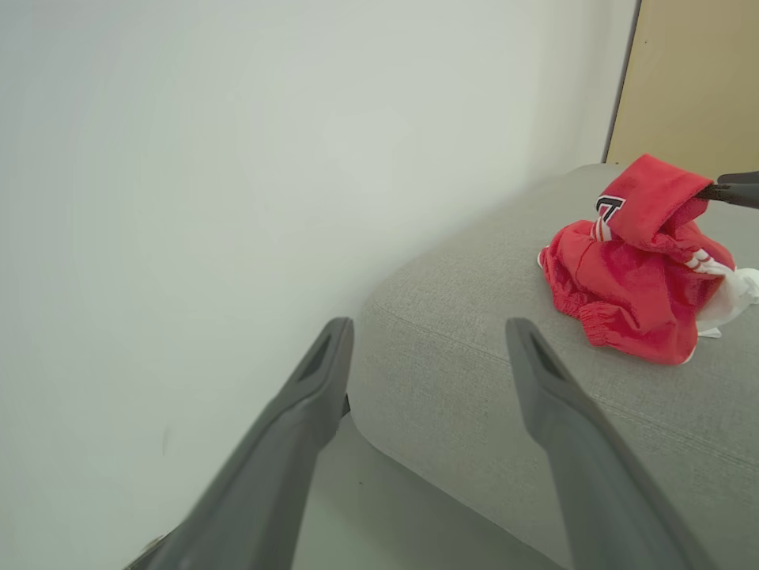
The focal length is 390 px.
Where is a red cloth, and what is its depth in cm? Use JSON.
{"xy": [628, 287], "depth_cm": 33.5}
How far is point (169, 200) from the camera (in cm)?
36.8
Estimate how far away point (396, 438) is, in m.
0.476
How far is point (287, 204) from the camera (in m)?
0.477
